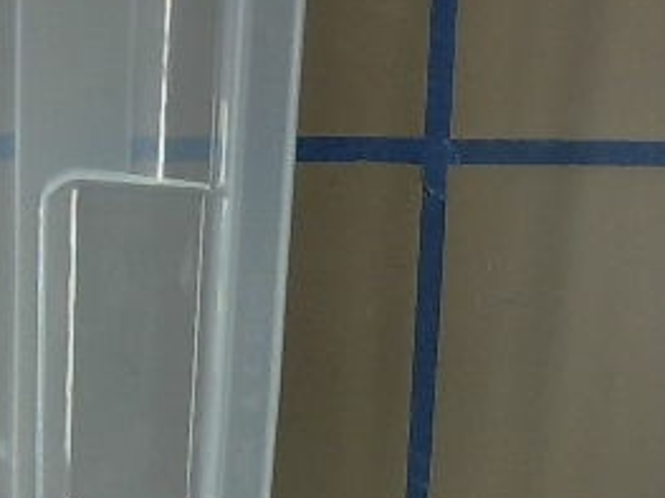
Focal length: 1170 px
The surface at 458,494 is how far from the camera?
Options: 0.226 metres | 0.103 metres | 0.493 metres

0.493 metres

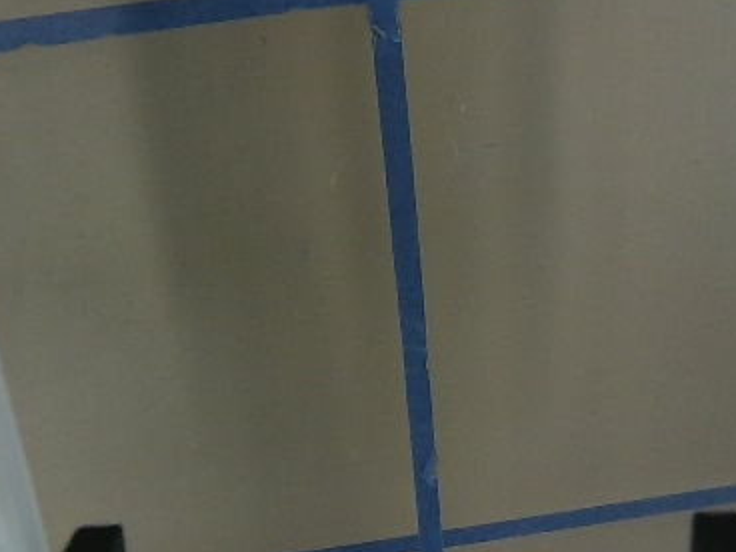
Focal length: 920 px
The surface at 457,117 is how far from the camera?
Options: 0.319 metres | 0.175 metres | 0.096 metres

0.319 metres

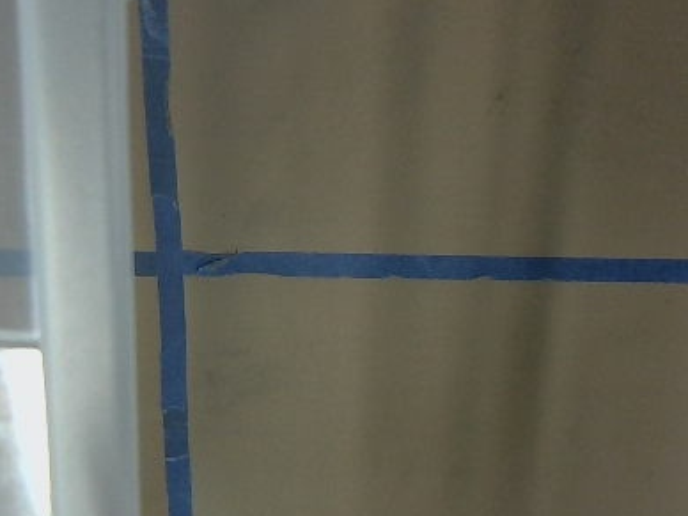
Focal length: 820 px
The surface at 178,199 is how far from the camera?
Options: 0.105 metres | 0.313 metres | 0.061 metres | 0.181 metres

0.313 metres

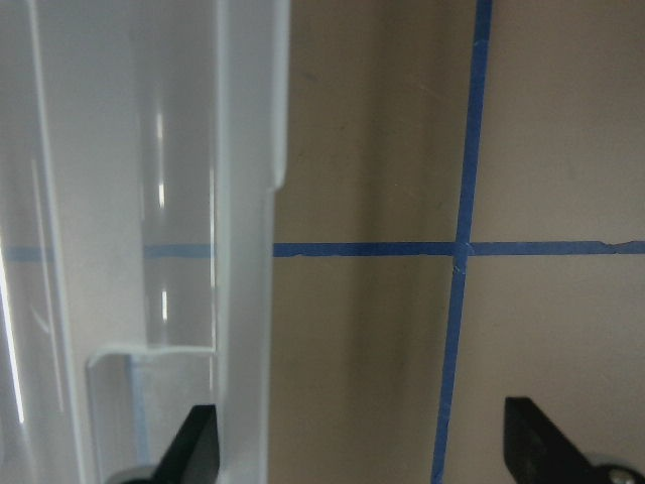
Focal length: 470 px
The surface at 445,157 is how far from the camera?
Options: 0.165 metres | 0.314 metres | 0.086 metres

0.314 metres

